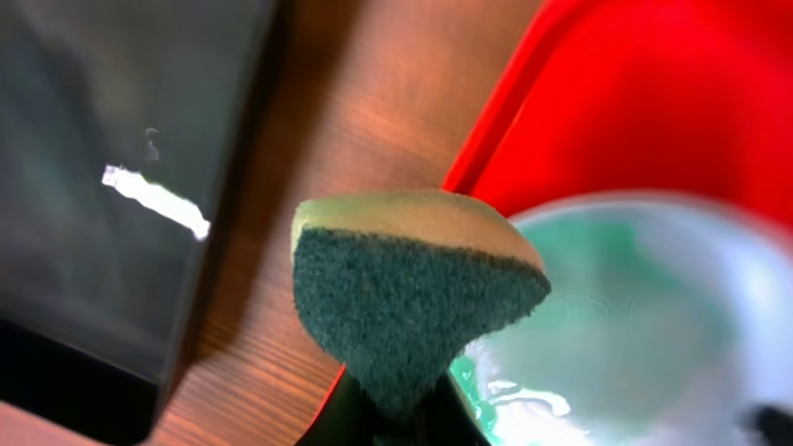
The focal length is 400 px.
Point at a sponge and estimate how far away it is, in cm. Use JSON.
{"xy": [419, 276], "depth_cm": 6.6}
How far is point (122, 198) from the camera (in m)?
0.191
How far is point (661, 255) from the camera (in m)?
0.165
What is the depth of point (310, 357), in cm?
21.2
